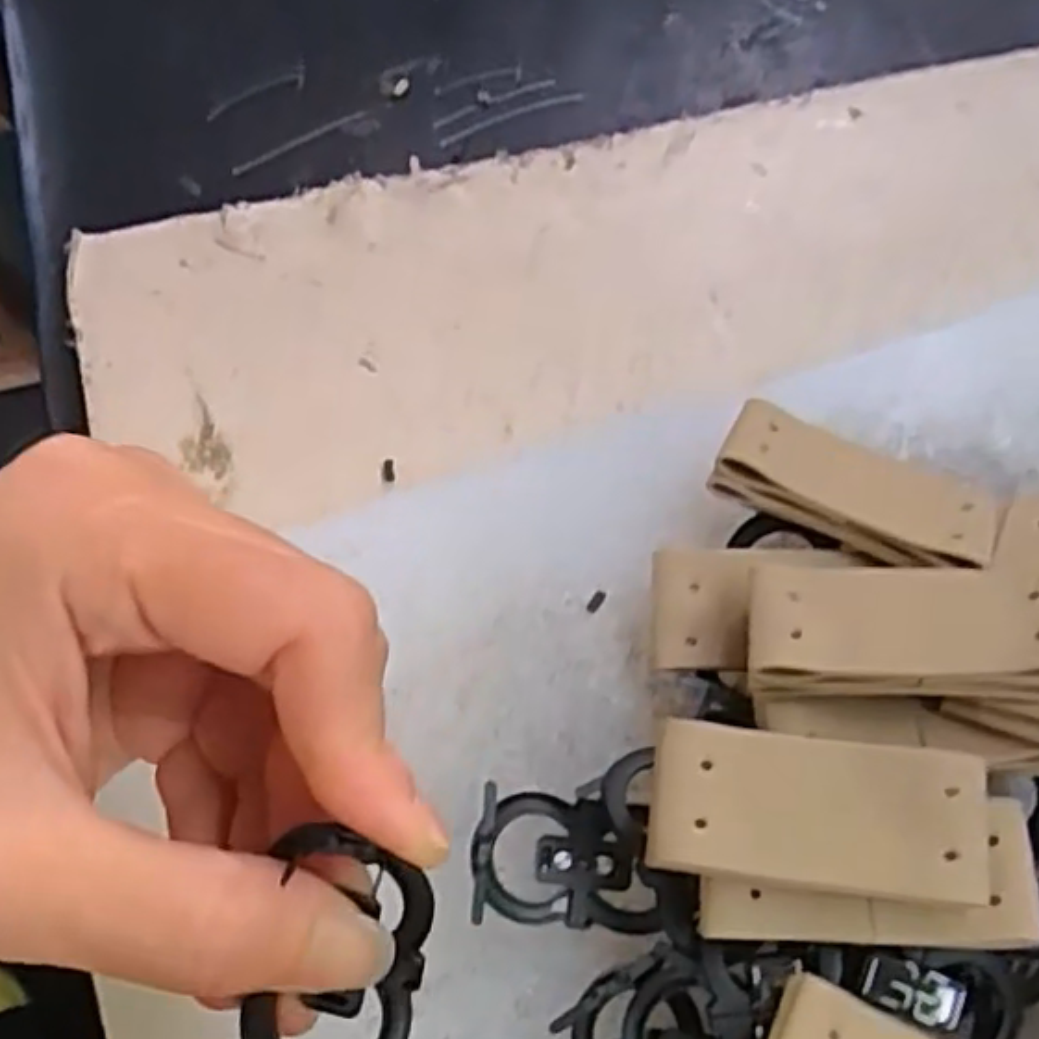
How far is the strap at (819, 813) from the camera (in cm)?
19.5
